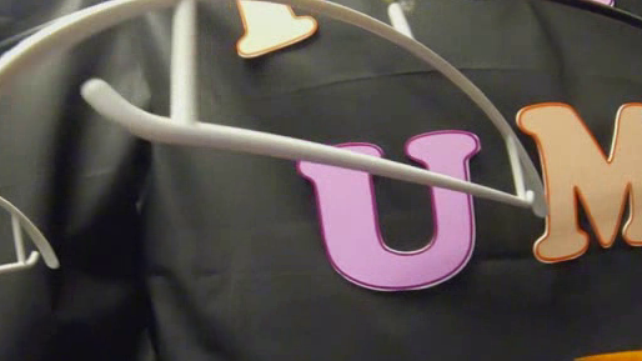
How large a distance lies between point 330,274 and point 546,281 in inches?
13.82

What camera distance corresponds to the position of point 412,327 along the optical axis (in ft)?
1.862

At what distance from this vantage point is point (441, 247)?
1.937 feet

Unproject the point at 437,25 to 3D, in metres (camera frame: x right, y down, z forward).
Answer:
(0.217, -0.326, 0.657)

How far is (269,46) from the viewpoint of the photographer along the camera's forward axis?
740 mm

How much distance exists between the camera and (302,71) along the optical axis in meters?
0.711

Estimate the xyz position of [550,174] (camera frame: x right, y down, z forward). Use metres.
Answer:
(0.350, -0.032, 0.544)

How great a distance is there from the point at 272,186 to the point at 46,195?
1.234ft

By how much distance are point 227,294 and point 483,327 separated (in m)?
0.437

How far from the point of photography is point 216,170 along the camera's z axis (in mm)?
717

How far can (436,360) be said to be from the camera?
540 millimetres

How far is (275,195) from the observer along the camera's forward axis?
0.678m

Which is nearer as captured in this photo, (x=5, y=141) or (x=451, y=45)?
(x=5, y=141)

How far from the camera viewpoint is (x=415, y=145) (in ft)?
2.062

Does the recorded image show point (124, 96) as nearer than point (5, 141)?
No

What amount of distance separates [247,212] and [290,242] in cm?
9.9

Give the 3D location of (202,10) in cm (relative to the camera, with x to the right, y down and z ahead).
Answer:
(-23.7, -45.0, 80.6)

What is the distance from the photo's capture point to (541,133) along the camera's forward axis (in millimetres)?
557

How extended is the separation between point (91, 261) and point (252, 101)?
43.3cm

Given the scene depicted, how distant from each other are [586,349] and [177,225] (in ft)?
2.538
